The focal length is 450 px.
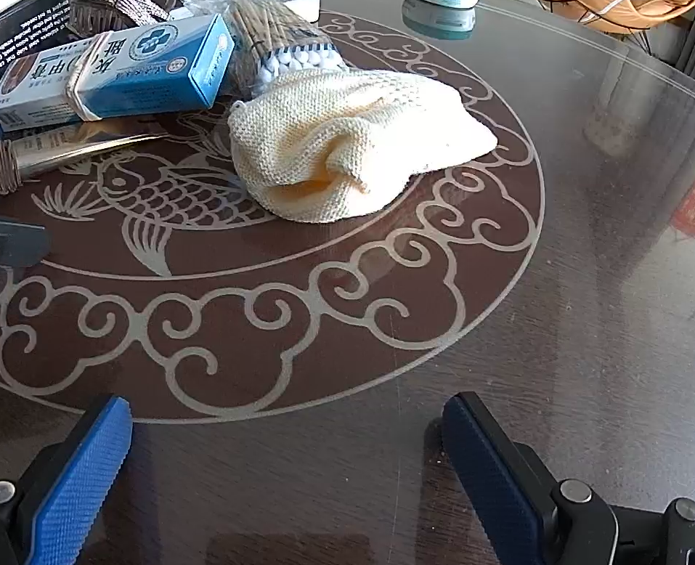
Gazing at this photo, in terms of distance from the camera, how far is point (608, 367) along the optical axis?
137mm

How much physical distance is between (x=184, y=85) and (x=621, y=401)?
0.661ft

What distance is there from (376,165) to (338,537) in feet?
0.35

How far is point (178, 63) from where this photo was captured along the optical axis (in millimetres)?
158

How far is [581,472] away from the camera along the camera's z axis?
114 mm

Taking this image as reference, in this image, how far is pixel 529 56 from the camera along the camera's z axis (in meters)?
0.29

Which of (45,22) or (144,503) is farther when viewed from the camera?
(45,22)

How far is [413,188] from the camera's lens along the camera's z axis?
0.18 m

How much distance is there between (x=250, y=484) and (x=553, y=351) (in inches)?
4.06

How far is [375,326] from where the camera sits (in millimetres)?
137

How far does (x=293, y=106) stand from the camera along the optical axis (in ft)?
0.47

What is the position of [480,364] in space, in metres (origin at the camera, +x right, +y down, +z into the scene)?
(0.042, 0.025, 0.133)

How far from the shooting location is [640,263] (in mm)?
169

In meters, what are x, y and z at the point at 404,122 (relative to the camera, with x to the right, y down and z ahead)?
(0.020, -0.053, 0.142)

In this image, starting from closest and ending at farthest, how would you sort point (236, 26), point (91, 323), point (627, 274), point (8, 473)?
point (8, 473), point (91, 323), point (627, 274), point (236, 26)

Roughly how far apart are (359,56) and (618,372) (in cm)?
22.2

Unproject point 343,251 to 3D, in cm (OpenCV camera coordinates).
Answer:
(-0.1, -1.1, 15.4)

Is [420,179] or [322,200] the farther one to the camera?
[420,179]

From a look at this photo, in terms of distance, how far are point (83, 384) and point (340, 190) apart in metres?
0.10

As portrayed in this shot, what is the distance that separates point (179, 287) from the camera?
138 millimetres

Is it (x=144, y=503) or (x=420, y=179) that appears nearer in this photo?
(x=144, y=503)

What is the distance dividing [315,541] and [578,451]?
0.08m

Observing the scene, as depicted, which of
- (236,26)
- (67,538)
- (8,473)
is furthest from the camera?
(236,26)
